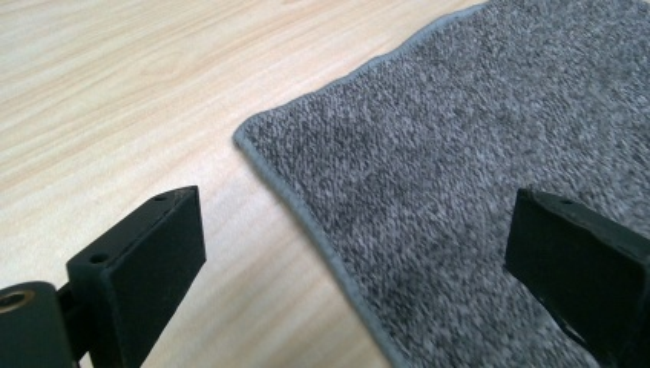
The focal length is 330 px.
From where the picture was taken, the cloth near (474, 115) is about 16.5 centimeters away.
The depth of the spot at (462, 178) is 14.9 centimeters.
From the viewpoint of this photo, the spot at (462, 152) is 15.5 centimeters away.
